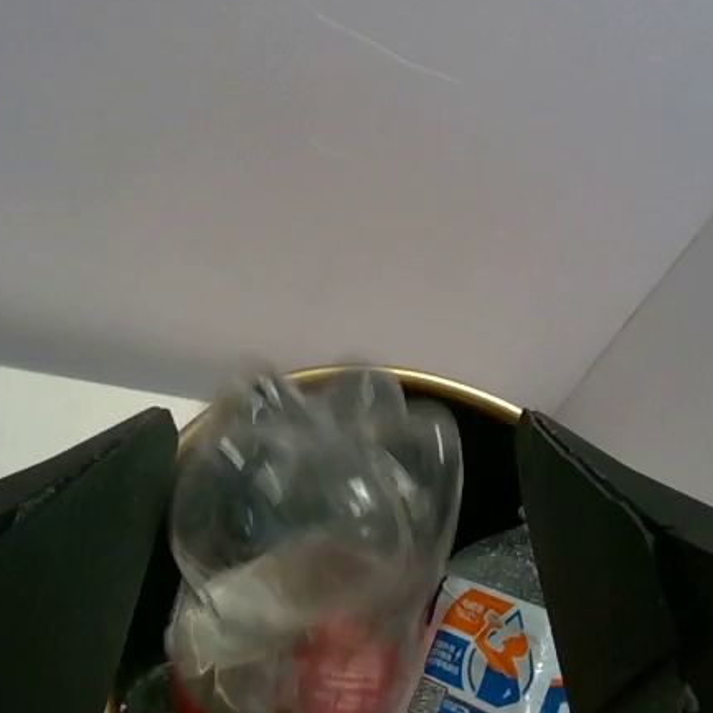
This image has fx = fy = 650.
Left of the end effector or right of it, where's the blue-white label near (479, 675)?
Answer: right
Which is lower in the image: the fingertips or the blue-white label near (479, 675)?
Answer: the blue-white label near (479, 675)
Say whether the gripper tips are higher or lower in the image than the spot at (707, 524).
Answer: higher
